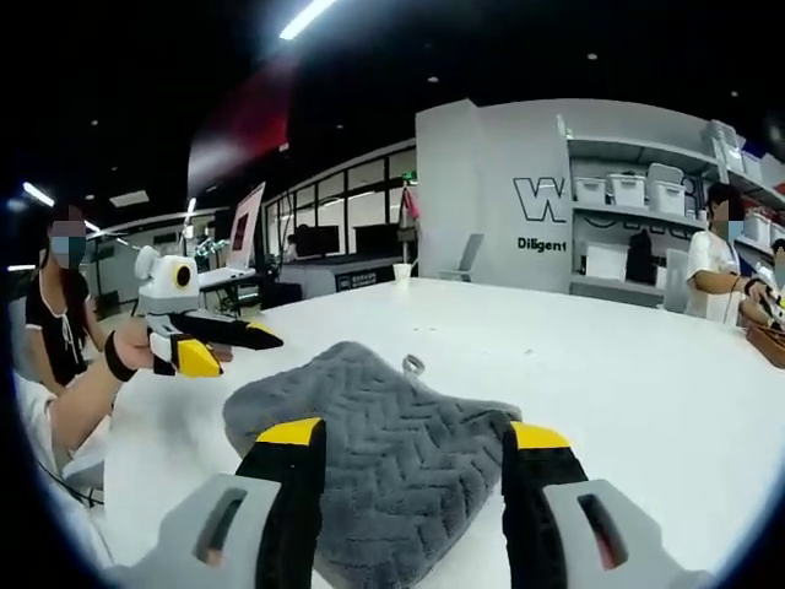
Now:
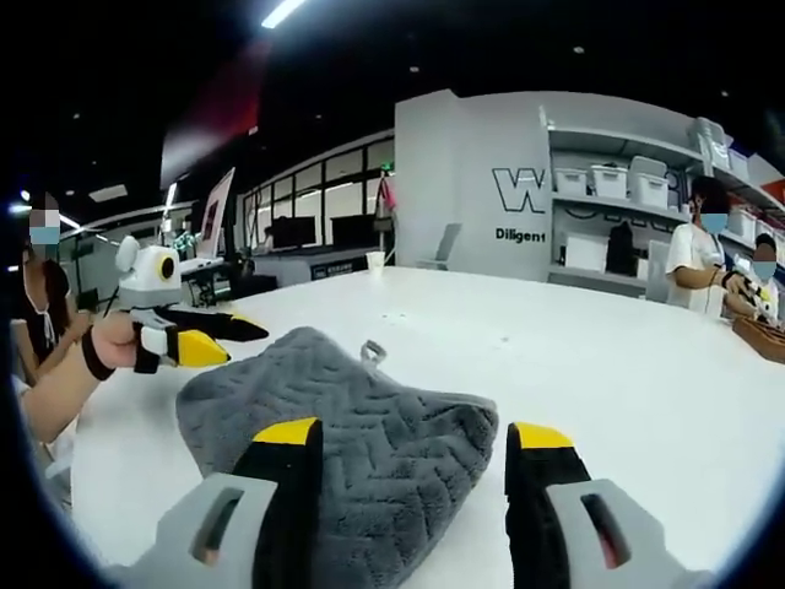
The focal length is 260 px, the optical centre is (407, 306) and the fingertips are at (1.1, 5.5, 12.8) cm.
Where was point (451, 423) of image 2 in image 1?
[483, 425]
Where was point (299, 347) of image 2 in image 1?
[348, 361]
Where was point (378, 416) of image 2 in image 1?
[421, 420]
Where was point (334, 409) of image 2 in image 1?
[384, 415]
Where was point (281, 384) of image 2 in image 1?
[335, 394]
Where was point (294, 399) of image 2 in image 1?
[349, 407]
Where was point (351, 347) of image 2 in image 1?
[392, 360]
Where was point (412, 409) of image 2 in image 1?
[451, 414]
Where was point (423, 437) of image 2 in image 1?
[461, 437]
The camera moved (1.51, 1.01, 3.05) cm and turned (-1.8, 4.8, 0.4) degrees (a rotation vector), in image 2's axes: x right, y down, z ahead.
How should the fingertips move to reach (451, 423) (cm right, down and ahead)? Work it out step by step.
In image 1: (483, 425)
Lens distortion: too large to triangulate
Depth by eye ~ 13.9 cm
Right of the camera ~ 2.6 cm
Down from the camera ~ 6.8 cm
Offset = (right, down, depth) - fingertips = (2.6, 6.8, 13.9) - (1.1, 5.5, 12.8) = (1.5, 1.3, 1.1) cm
Between the fingers? maybe
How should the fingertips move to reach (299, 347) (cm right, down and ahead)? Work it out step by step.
In image 1: (348, 361)
Lens distortion: too large to triangulate
Depth by eye ~ 20.8 cm
Right of the camera ~ -9.2 cm
Down from the camera ~ 3.5 cm
Offset = (right, down, depth) - fingertips = (-9.2, 3.5, 20.8) - (1.1, 5.5, 12.8) = (-10.3, -2.0, 8.0) cm
Between the fingers? no
